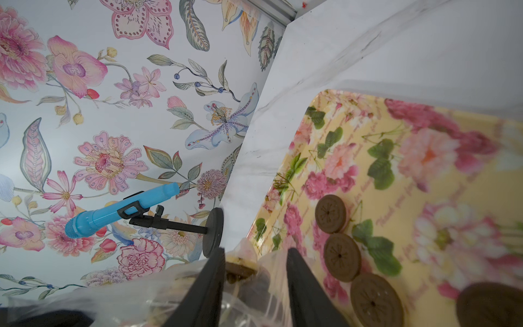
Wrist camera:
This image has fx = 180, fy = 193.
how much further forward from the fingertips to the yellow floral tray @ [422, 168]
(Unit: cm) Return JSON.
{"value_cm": 3.5}
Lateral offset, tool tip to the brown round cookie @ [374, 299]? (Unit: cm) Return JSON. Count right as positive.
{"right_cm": 7.1}
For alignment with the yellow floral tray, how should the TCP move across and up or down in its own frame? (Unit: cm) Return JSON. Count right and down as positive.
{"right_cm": 10.1, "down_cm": -3.2}
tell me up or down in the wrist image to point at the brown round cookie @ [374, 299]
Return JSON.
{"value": "down"}
